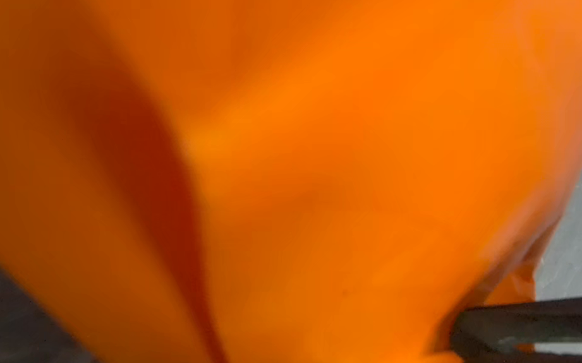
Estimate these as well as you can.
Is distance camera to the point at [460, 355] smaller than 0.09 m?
no
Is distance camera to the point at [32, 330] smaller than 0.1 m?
yes
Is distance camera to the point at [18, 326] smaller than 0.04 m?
no
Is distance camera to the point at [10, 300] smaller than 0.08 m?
yes
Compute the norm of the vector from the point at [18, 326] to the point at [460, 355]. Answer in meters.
My estimate is 0.11 m.
